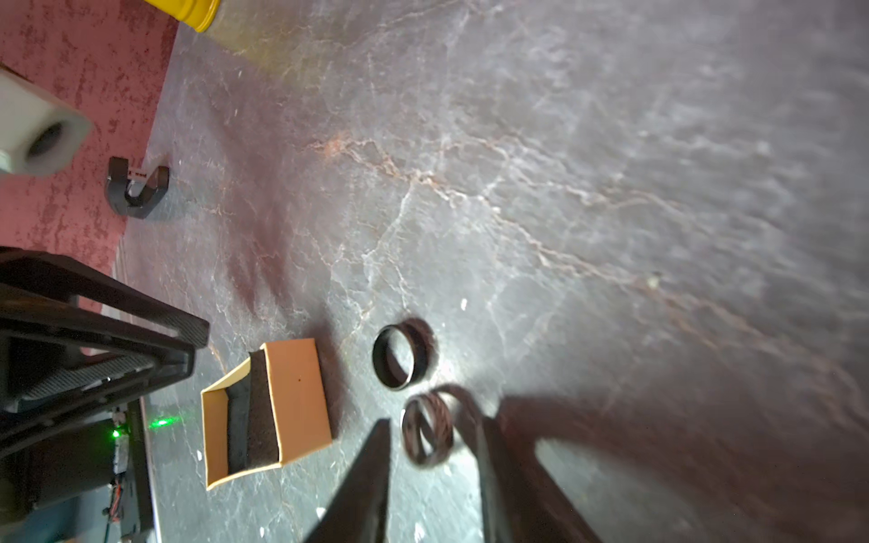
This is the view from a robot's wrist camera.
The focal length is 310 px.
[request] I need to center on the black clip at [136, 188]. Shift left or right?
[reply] Left
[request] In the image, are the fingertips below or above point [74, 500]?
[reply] Above
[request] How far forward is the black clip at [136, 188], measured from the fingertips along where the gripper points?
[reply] About 27.8 centimetres
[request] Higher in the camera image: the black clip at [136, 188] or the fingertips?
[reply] The black clip at [136, 188]
